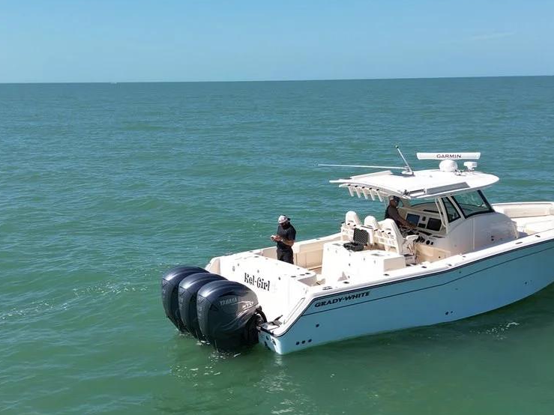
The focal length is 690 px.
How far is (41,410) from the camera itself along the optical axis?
10.8 meters

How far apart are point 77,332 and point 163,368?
2654 millimetres

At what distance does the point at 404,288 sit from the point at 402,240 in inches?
56.8

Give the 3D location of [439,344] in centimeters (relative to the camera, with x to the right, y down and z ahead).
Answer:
(306, 261, 1311)

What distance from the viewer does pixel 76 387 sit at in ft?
37.8

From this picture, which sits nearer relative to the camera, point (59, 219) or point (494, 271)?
point (494, 271)

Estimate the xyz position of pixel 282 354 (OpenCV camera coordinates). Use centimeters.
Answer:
(8, 270, 1252)

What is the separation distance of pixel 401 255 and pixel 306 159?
2506cm

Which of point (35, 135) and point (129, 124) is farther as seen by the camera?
point (129, 124)

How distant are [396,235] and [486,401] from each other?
13.0 ft

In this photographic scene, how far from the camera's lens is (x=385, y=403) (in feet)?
36.3

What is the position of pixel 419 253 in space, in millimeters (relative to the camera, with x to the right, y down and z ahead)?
(2991, 984, 14641)

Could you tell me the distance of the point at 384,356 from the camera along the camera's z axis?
1266 cm

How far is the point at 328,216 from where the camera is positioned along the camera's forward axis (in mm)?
23240

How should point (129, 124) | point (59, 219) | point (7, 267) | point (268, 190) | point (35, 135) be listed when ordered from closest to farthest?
point (7, 267) → point (59, 219) → point (268, 190) → point (35, 135) → point (129, 124)

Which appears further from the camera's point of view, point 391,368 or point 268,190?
point 268,190

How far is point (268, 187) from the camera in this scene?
95.2 ft

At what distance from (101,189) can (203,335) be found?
1856 centimetres

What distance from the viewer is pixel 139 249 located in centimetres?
1987

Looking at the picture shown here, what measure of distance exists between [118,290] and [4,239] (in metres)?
6.72

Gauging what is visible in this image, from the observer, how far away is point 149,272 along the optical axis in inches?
694

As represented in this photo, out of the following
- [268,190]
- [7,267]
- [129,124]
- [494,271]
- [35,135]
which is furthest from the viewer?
[129,124]

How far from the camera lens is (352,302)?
12.7 metres
